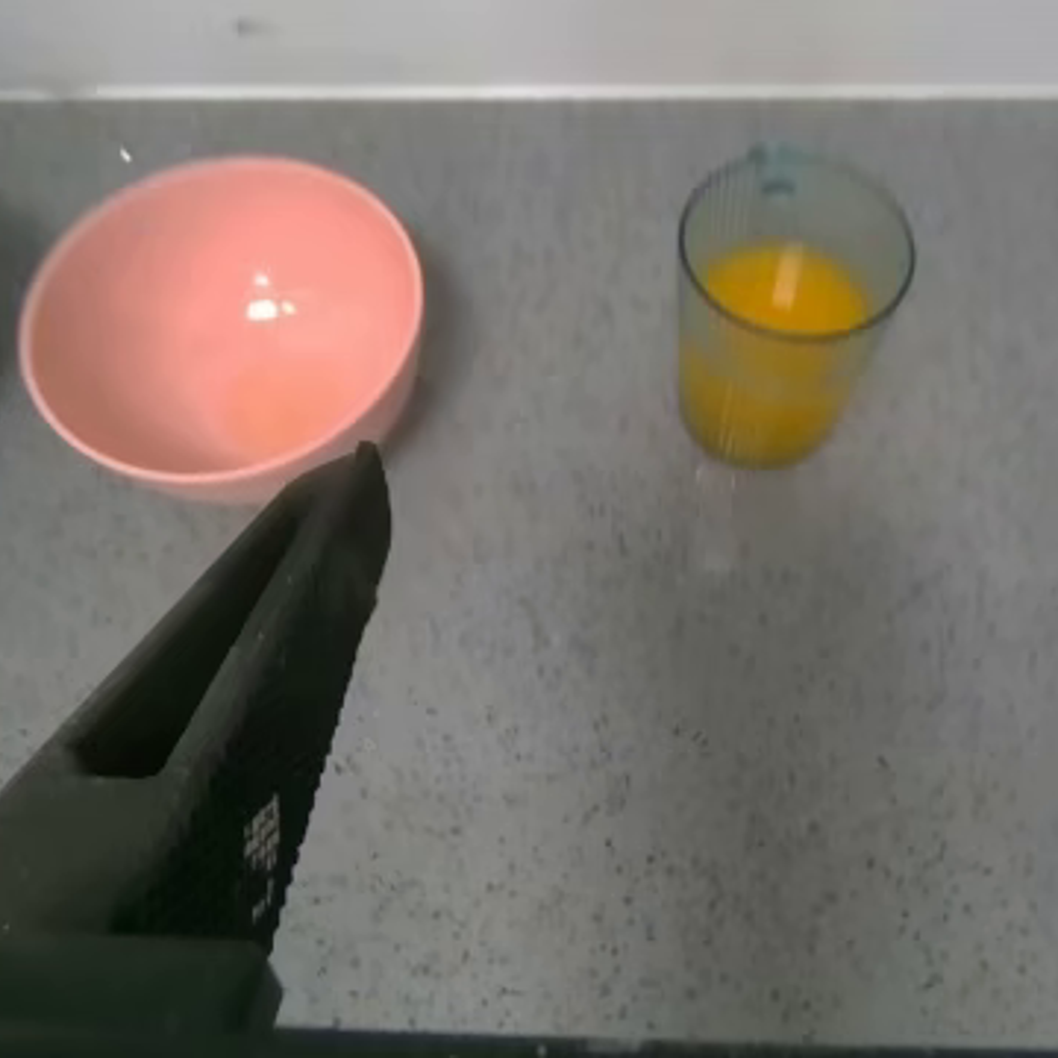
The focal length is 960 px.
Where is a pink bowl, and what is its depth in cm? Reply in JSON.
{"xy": [221, 312], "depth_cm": 41.5}
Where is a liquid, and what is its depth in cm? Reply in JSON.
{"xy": [762, 383], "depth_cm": 34.8}
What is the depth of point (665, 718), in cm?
37.3
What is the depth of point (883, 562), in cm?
40.3
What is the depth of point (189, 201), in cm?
39.3
